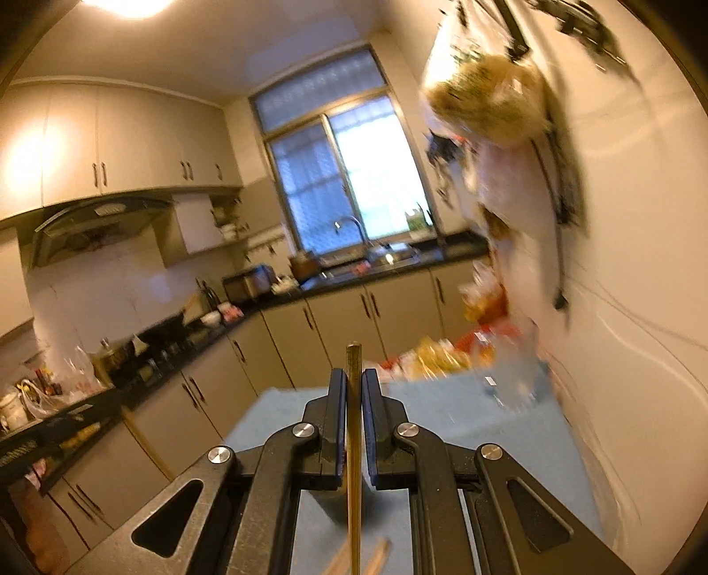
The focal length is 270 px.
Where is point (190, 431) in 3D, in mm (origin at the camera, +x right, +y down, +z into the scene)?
(-729, 583, 1002)

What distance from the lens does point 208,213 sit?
5.558 ft

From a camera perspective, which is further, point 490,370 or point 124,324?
point 124,324

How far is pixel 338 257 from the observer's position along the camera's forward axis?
6.967ft

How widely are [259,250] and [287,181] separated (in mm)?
636

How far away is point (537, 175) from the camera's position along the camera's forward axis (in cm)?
42.6

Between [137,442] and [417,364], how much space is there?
1113 millimetres

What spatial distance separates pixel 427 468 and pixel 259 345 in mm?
1705

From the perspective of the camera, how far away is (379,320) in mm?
1546

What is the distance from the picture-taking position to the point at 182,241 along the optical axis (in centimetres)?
146.0

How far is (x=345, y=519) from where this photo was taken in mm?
291

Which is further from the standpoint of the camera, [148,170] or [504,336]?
[148,170]

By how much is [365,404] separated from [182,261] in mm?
2091

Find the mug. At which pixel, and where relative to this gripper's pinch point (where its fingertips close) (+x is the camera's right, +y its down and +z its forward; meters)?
[513,376], offset (0.278, 0.085, 0.260)

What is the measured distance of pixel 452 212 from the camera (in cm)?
170.8

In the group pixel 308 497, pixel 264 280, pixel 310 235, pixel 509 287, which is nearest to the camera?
pixel 308 497

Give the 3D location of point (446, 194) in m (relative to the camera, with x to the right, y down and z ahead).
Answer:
(0.654, -0.745, 1.638)

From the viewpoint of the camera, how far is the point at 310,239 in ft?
7.23
